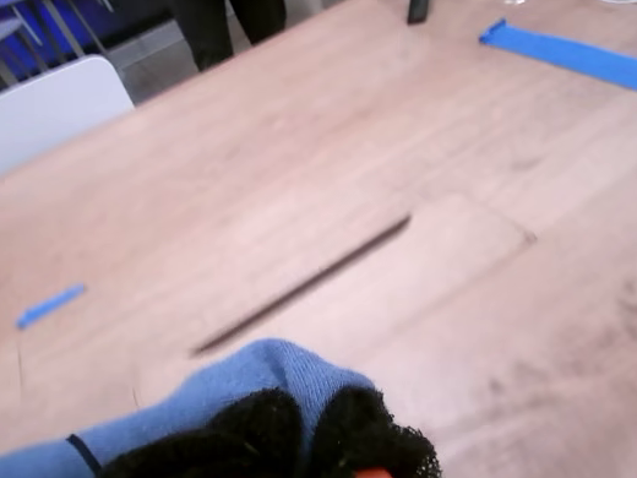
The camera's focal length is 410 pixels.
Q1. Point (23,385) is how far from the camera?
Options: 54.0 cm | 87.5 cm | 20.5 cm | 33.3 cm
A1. 33.3 cm

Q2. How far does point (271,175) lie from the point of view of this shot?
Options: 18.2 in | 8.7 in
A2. 18.2 in

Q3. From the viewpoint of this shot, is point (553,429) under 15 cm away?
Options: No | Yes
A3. No

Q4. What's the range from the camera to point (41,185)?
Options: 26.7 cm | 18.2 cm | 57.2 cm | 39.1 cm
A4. 57.2 cm

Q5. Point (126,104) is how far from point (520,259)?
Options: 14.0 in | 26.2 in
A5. 26.2 in

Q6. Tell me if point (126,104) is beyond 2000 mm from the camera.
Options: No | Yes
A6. No

